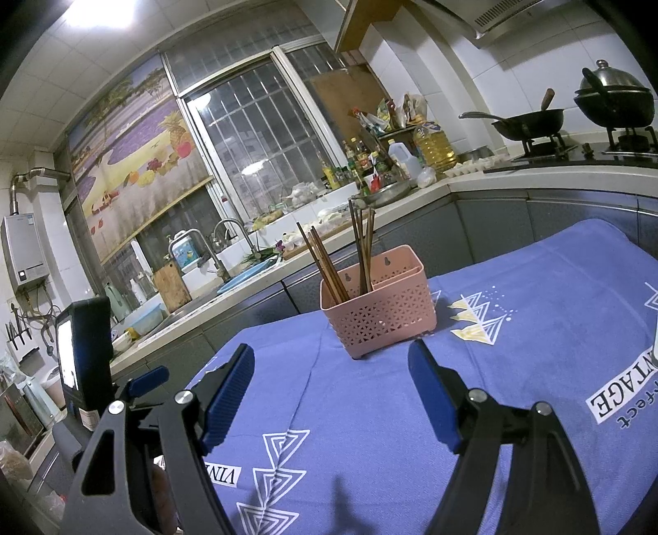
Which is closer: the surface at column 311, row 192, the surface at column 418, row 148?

The surface at column 418, row 148.

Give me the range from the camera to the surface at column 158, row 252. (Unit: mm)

It's 1351 millimetres away.

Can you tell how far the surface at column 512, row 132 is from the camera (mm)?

It's roughly 570 millimetres from the lens.

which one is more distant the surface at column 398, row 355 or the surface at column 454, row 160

The surface at column 454, row 160 is the more distant one.

